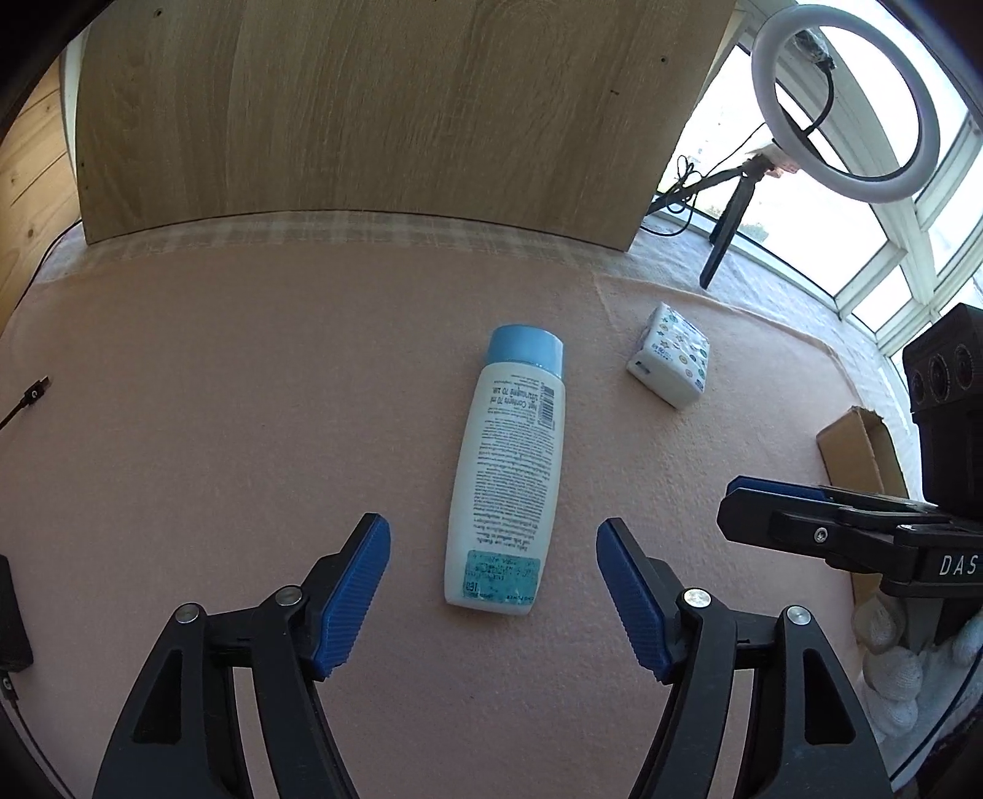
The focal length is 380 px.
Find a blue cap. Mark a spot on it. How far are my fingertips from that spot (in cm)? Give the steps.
Where the fingertips would meet: pixel (492, 517), depth: about 13.1 cm
Blue cap: pixel (513, 342), depth: about 19.3 cm
Forward = object depth - fingertip depth = 19.3 - 13.1 = 6.2 cm
Right of the fingertips: about 1.1 cm
Down from the fingertips: about -7.4 cm
Total distance = sqrt(forward^2 + right^2 + down^2) = sqrt(6.2^2 + 1.1^2 + (-7.4)^2) = 9.7 cm
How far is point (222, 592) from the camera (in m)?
0.116
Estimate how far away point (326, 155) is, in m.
0.212
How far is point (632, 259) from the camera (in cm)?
34.8
